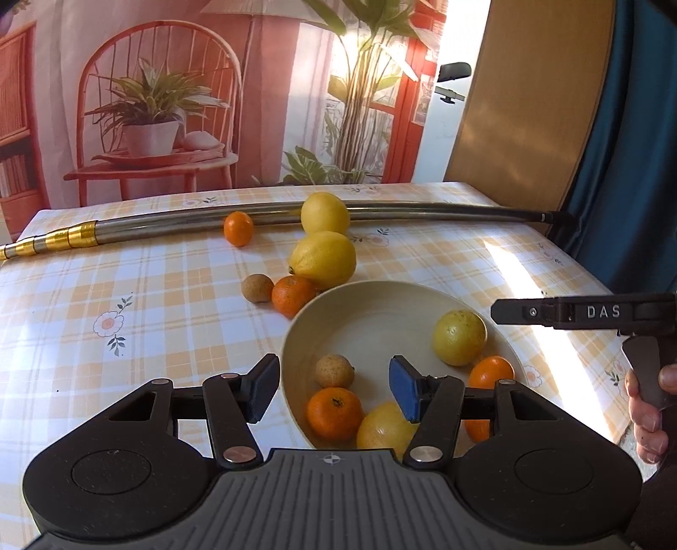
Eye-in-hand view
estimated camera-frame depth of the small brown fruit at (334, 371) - 20.4 cm
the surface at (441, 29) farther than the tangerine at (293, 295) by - 33.6 cm
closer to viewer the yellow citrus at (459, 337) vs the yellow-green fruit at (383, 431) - the yellow-green fruit
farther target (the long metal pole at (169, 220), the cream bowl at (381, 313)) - the long metal pole
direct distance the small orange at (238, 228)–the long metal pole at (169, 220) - 9.0 cm
